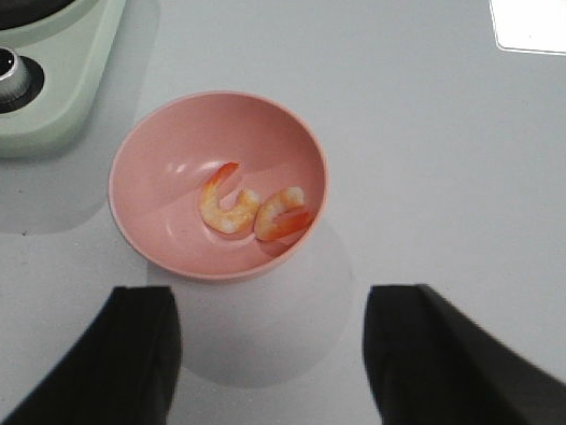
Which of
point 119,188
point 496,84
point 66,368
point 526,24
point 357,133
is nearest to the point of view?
point 66,368

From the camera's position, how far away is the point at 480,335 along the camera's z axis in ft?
0.303

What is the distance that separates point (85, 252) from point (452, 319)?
1.027ft

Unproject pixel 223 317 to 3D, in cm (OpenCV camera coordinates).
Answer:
(-3.9, 6.8, 34.7)

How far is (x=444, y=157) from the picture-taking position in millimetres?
412

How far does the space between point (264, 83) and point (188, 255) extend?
170 mm

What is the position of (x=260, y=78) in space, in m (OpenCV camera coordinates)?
(-0.019, -0.114, 0.442)

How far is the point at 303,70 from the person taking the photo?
449 mm

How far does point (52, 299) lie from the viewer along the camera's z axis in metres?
0.346

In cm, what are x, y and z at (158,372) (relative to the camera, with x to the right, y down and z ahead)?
(-2.1, 2.7, 9.1)

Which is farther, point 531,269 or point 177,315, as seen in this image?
point 531,269

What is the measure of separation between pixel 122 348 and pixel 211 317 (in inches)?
10.42

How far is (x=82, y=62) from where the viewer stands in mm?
363

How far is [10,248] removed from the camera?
0.360m

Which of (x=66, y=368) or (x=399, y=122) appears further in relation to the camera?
(x=399, y=122)

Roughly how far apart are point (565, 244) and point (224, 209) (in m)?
0.238

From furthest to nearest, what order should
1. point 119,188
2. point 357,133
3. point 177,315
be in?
point 357,133, point 119,188, point 177,315

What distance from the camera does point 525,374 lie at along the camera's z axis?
82mm

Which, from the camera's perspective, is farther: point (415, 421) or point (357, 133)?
point (357, 133)

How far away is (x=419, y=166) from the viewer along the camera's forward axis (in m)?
0.407

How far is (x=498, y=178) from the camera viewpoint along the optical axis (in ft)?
1.328

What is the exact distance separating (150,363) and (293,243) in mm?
256
